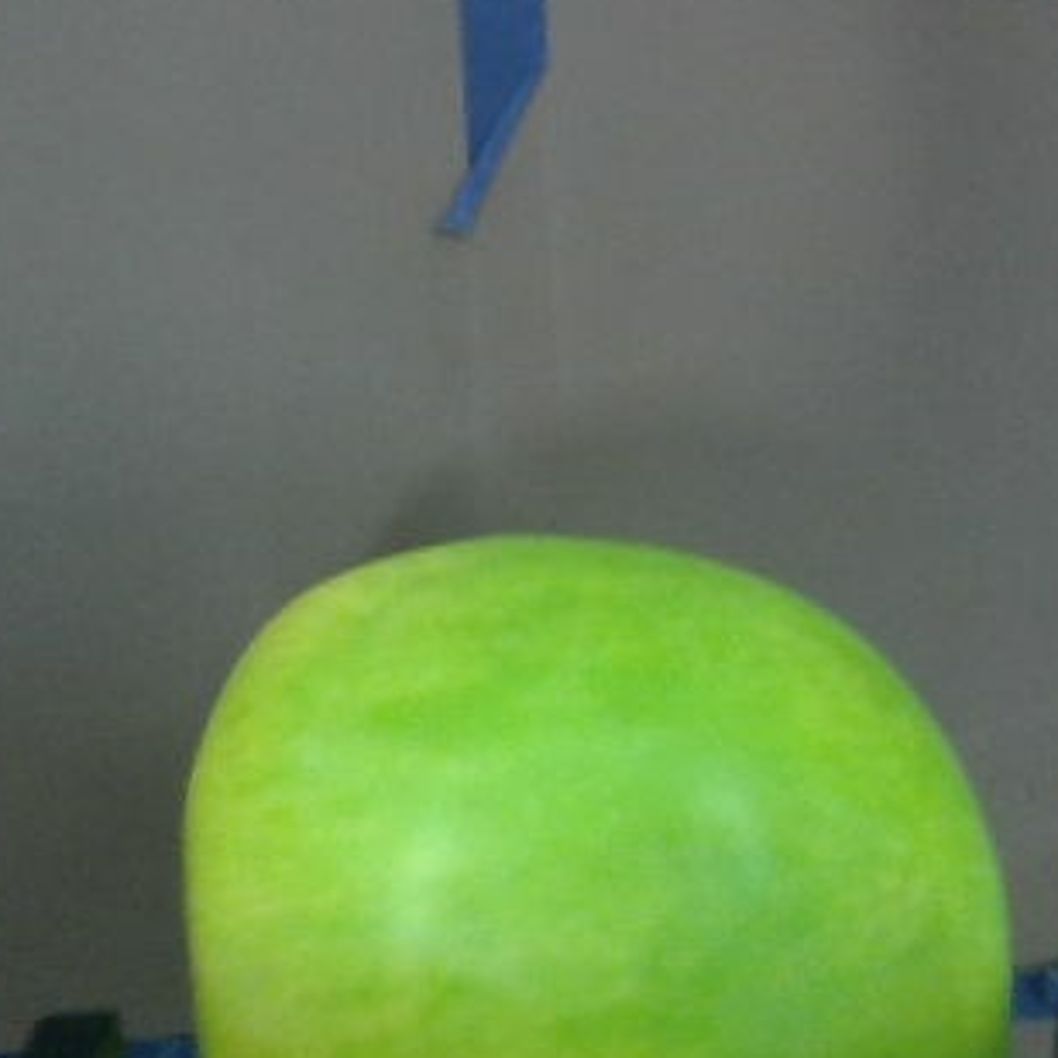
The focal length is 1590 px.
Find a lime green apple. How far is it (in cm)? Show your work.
Location: (595, 884)
Opposite edges: (190, 915), (1004, 915)
Size in pixels = 1004 − 190 = 814 px
Physical size ≈ 8.3 cm
Distance from the camera = focal length × physical size / size in pixels = 1590 × 8.3 / 814 = 16.2 cm
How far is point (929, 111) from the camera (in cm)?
18.8
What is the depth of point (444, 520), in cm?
19.1
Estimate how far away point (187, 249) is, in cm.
18.5
